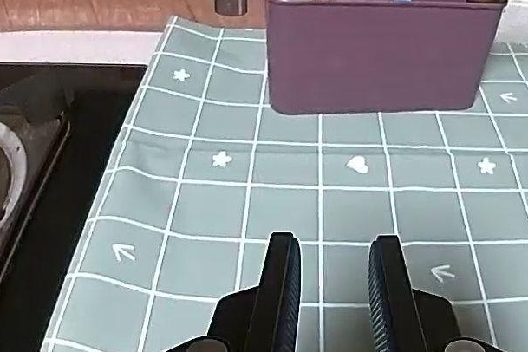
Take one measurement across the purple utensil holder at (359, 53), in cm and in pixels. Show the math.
Physical size ~ 18.1 cm
Opposite edges: (267, 35), (496, 28)
Size in the image = sqrt((496 - 267)**2 + (35 - 28)**2) = 229 px
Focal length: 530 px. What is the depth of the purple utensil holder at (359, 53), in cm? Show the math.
Depth = focal length * physical size / size in the image = 530 * 18.1 / 229 = 41.9 cm
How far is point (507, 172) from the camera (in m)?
0.393
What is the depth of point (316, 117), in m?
0.438
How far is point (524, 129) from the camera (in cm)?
43.9
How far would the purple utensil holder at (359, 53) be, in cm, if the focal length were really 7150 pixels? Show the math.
Depth = focal length * physical size / size in the image = 7150 * 18.1 / 229 = 565.1 cm
